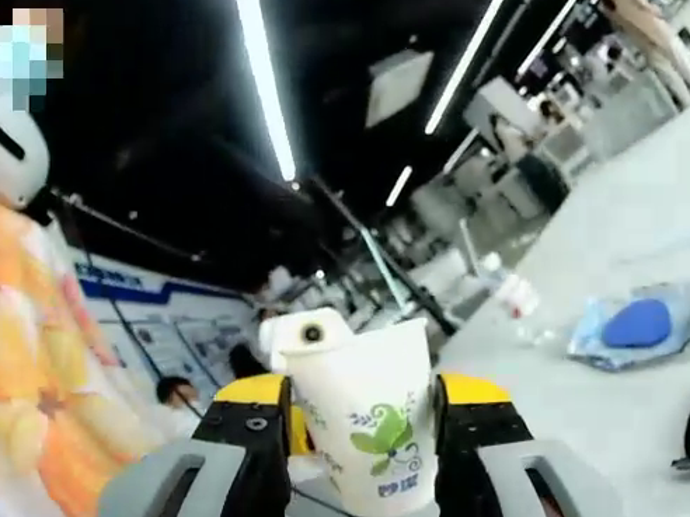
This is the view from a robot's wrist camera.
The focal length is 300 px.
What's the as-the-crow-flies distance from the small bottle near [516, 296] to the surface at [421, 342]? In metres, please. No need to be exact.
0.39 m.
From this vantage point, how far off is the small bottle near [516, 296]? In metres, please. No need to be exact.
0.41 m.
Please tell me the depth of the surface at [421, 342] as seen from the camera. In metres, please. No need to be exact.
0.10 m.
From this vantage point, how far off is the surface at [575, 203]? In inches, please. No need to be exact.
30 in.
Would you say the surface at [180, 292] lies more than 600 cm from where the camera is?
No.
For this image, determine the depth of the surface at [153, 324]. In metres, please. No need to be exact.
2.43 m.
